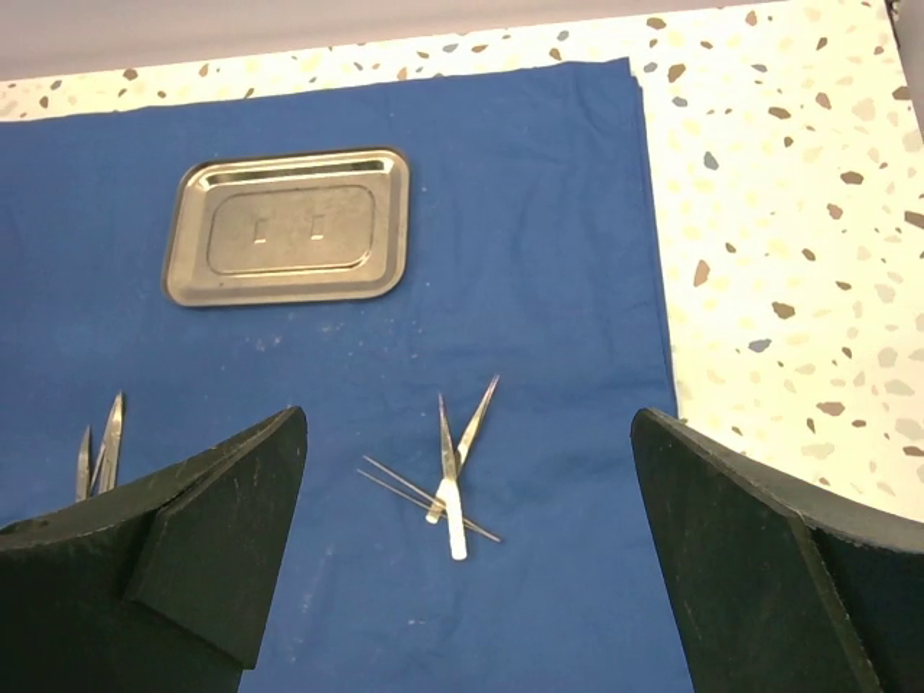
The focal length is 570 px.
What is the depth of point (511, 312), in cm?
50.3
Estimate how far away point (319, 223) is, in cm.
55.6
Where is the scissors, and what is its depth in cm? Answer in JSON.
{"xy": [107, 455], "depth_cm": 50.3}
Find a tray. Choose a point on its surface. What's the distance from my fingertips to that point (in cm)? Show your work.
Where the fingertips would meet: at (468, 423), depth ≈ 14.9 cm
Tray: at (306, 227), depth ≈ 55.7 cm
Forward = object depth − fingertip depth = 55.7 − 14.9 = 40.8 cm
Right of the fingertips ≈ -16.3 cm
Down from the fingertips ≈ -14.4 cm
Straight-line distance = √(forward² + right² + down²) = √(40.8² + (-16.3)² + (-14.4)²) = 46.2 cm
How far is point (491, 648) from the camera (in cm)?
42.2
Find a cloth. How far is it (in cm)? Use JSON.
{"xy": [530, 285], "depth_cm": 51.0}
